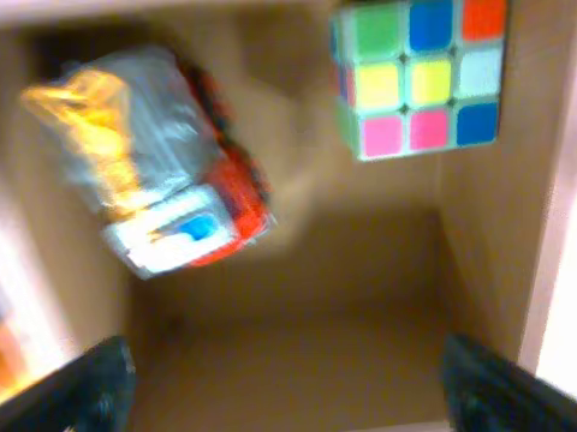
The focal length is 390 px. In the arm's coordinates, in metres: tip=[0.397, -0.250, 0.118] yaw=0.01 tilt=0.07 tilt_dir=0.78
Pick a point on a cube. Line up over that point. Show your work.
Cube: pixel (416, 48)
Where the gripper would land: (278, 182)
Gap right in the image ≈ 0.048 m
Gap up in the image ≈ 0.070 m
Image right, in the arm's axes = (cos(yaw), sin(yaw)) = (cos(0.01), sin(0.01)) = (1.000, 0.010)
Image up, in the arm's axes = (-sin(yaw), cos(yaw)) = (-0.010, 1.000)
Move = gap right × image right + gap up × image up = 0.048 × (1.000, 0.010) + 0.070 × (-0.010, 1.000) = (0.047, 0.070) m
New position = tip + move = (0.397, -0.250) + (0.047, 0.070) = (0.444, -0.180) m
Length of the move = √(0.047² + 0.070²) = 0.084 m
Lined up already (within 0.02 m)? 0.084 ≥ 0.02, so no
